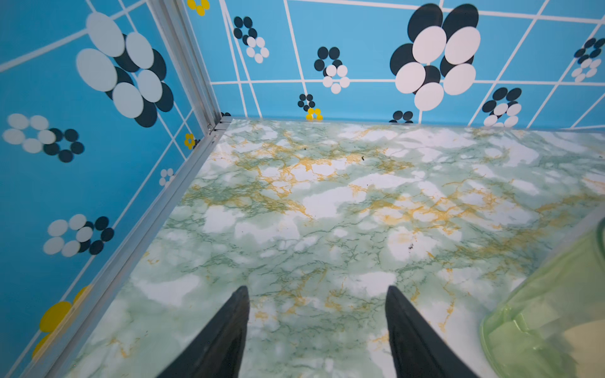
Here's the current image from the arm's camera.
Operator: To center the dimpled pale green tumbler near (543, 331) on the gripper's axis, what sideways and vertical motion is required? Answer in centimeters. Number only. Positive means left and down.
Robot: -15.8, 6.7
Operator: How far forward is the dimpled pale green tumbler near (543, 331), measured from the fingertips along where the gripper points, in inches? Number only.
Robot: 0.9
